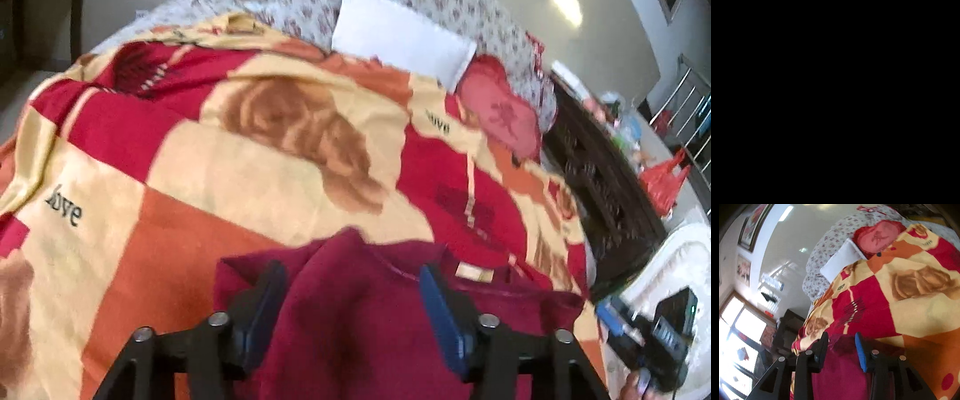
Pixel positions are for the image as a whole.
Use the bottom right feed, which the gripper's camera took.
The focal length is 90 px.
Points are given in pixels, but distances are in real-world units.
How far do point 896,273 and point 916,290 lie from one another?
0.289 feet

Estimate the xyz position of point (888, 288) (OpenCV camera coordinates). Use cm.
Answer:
(13.9, -6.5, 23.7)

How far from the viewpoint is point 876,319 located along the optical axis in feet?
0.654

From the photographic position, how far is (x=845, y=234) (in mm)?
580

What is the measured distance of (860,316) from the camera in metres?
0.252

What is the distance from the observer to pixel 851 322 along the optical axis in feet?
0.839

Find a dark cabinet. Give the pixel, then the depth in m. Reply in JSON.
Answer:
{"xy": [787, 333], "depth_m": 2.229}

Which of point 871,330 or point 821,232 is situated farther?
point 821,232

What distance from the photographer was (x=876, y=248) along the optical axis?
0.480 metres

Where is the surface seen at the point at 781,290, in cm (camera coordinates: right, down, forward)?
(-108.4, -38.1, 144.0)

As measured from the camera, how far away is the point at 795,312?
6.117 feet

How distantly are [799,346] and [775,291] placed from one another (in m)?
1.497

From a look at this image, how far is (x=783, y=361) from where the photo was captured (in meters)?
0.061

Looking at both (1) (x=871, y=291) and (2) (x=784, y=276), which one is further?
(2) (x=784, y=276)

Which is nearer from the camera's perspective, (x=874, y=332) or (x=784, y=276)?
(x=874, y=332)

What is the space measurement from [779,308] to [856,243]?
2007 millimetres

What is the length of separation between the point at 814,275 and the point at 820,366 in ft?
3.177

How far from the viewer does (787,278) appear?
126.5 centimetres
